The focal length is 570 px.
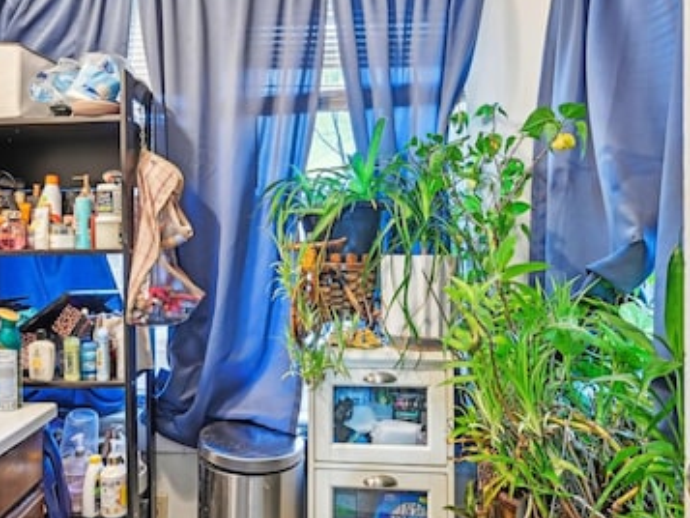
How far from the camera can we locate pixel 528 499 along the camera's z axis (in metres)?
1.07

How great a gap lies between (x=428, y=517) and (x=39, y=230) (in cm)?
130

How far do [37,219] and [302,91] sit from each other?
2.93 ft

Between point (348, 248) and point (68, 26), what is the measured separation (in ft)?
3.77

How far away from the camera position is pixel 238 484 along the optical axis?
5.25ft

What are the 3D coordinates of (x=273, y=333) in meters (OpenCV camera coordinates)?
(-0.23, 0.23, 1.80)

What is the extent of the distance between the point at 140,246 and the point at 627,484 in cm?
117

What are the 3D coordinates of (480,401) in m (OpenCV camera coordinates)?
(0.23, 0.25, 1.12)

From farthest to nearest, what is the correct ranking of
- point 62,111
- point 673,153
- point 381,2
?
point 381,2 → point 62,111 → point 673,153

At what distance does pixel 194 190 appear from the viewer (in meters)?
1.75

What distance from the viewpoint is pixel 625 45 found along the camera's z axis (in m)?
1.36

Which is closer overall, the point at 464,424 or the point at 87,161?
the point at 464,424

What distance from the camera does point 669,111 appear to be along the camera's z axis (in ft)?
3.95

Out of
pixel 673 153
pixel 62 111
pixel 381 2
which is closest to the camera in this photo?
pixel 673 153

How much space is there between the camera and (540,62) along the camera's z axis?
1868 millimetres

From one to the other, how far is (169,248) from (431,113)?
0.90 metres

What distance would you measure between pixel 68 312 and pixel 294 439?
776 mm

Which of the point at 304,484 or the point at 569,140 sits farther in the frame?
the point at 304,484

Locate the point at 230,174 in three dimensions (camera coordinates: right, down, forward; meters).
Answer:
(-0.36, -0.26, 1.73)

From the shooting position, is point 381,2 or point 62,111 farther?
point 381,2

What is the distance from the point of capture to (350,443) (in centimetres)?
161

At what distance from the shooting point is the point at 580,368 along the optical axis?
1.05m

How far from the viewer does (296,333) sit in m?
1.58
